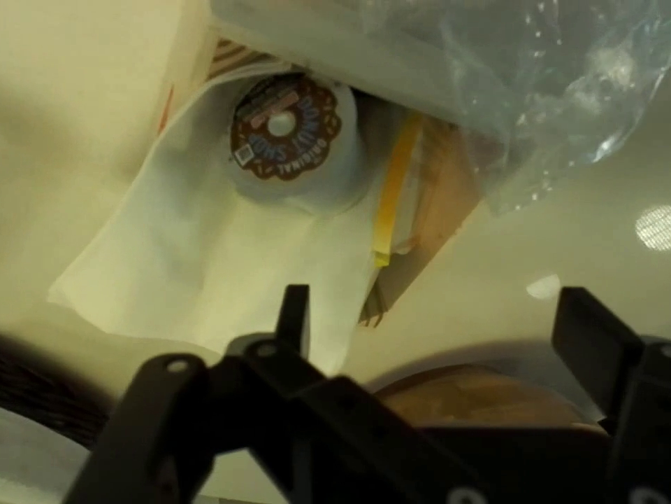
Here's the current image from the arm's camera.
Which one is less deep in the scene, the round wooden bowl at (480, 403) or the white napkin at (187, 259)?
the white napkin
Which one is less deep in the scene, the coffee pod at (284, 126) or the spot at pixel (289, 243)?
the coffee pod at (284, 126)
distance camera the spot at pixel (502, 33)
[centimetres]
around 20.1 centimetres
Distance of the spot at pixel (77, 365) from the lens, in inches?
around 13.7 inches
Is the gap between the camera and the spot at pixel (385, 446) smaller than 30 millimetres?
no
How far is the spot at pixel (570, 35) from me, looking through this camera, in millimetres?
around 200 millimetres
